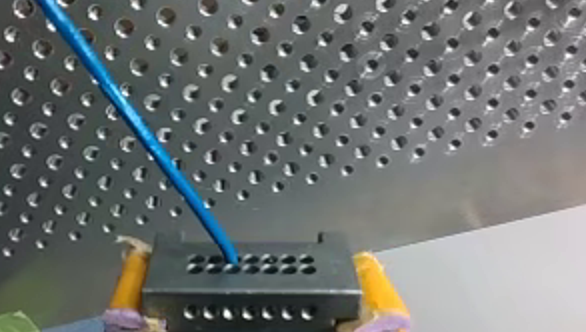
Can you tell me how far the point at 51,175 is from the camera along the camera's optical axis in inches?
12.35

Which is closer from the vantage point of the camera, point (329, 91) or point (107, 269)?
point (329, 91)

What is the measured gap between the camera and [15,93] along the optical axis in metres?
0.287

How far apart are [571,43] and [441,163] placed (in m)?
0.087

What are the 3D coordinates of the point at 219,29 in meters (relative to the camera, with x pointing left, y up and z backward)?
(0.035, 0.064, -0.283)

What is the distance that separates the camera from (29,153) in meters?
0.307

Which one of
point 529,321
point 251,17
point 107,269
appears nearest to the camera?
point 251,17

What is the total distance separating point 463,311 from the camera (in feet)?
1.398

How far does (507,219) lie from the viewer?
0.379 metres

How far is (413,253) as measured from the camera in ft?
1.265

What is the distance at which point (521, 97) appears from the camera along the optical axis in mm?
329

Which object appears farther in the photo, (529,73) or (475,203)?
(475,203)

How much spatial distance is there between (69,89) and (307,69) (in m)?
0.118

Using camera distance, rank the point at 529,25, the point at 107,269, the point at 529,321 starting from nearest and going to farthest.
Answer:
1. the point at 529,25
2. the point at 107,269
3. the point at 529,321

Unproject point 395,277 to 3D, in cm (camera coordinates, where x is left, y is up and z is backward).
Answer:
(-6.6, -7.2, -39.6)

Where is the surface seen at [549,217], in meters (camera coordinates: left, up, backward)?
(-0.156, -0.032, -0.384)

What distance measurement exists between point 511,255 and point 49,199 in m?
0.287

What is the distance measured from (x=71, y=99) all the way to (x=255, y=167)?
0.336 feet

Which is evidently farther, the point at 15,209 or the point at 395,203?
the point at 395,203

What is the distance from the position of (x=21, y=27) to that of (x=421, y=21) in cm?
18.7

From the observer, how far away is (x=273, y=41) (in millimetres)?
290

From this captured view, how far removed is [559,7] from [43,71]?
249 millimetres

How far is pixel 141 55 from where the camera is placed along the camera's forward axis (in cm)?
28.4
